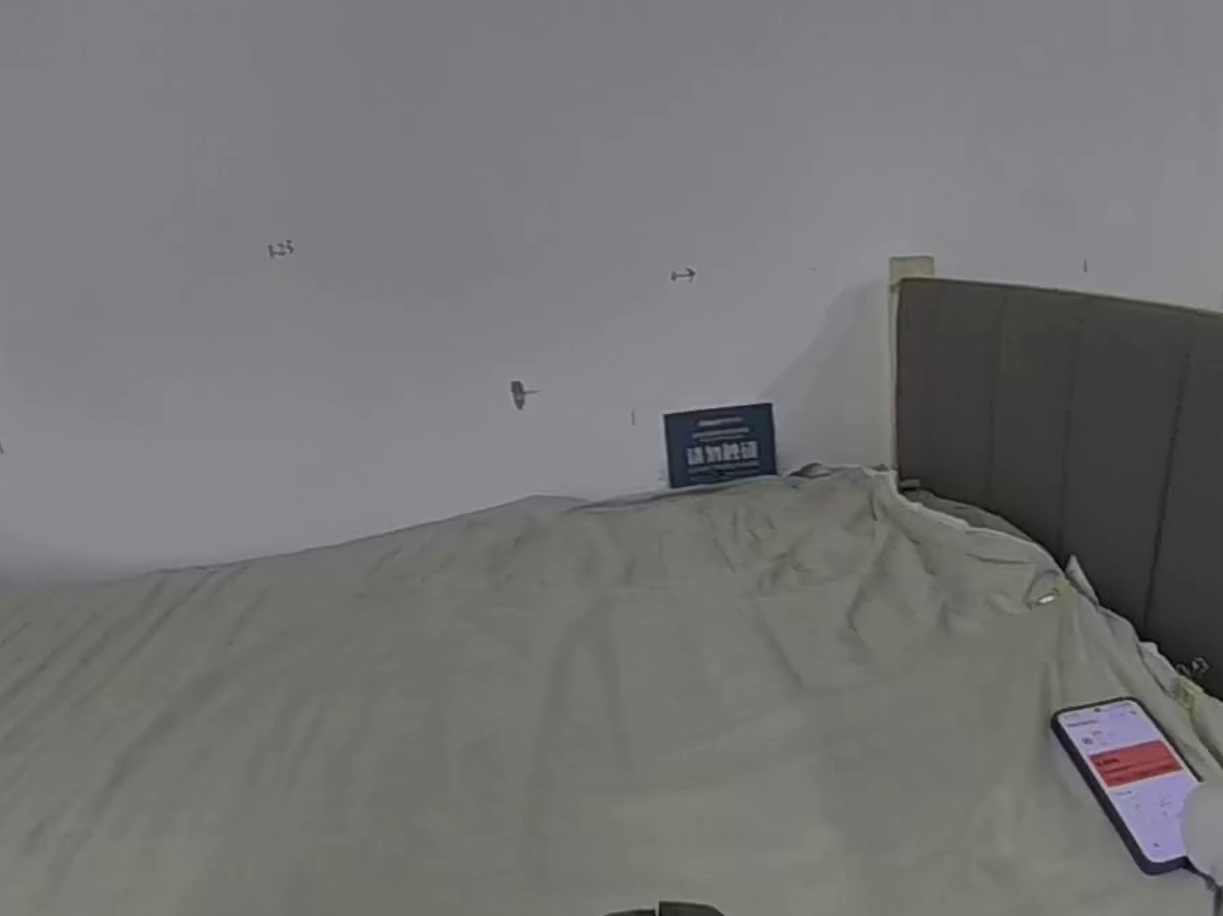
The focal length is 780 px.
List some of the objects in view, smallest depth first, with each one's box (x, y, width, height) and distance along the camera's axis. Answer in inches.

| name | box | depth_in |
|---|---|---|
| smartphone | [1052, 699, 148, 174] | 19.3 |
| dark blue sign | [664, 403, 113, 85] | 49.2 |

